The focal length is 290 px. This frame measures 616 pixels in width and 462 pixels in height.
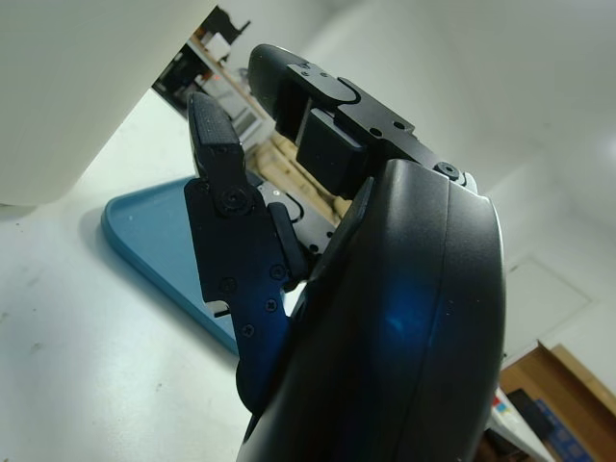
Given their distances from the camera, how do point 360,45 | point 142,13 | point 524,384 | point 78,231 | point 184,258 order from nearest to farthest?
point 142,13 < point 78,231 < point 184,258 < point 524,384 < point 360,45

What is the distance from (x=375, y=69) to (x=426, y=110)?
2.700ft

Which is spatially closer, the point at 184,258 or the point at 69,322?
the point at 69,322

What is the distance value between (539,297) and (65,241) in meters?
4.194

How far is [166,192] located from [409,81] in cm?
399.5

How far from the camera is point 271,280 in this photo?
0.077 meters

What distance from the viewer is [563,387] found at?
2.461 m

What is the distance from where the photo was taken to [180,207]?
288 millimetres

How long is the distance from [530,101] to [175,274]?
4.049m

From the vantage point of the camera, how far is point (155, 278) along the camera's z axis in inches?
7.88

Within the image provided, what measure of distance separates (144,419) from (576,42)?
142.70 inches

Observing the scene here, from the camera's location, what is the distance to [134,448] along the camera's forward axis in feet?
0.434

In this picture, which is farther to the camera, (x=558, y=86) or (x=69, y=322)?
(x=558, y=86)

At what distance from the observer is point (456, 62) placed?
344.9 centimetres

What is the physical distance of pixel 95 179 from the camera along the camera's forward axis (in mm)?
233

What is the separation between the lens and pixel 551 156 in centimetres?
325.4

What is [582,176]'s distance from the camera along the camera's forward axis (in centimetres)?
308.3

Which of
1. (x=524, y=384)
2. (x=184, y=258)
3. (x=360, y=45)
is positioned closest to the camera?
(x=184, y=258)

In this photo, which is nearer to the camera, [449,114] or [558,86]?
[558,86]

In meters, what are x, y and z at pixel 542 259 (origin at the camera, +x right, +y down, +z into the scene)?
(2.906, 0.396, 3.399)

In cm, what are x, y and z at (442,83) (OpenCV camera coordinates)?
(177.6, -175.7, 354.0)

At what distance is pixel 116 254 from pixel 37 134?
8.9 centimetres

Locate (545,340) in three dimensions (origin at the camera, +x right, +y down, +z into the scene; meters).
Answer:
(2.535, 1.169, 2.911)
